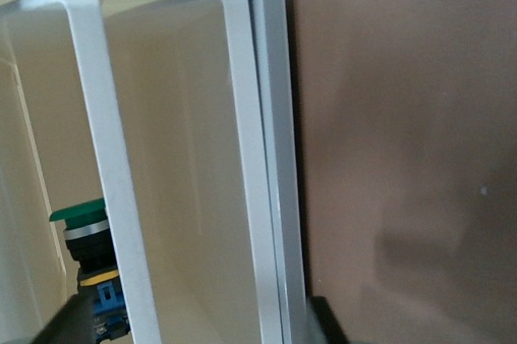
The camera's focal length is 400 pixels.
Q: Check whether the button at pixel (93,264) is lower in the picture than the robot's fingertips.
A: No.
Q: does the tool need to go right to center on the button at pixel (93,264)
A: No
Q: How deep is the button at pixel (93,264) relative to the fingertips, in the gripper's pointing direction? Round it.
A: 2 in forward.
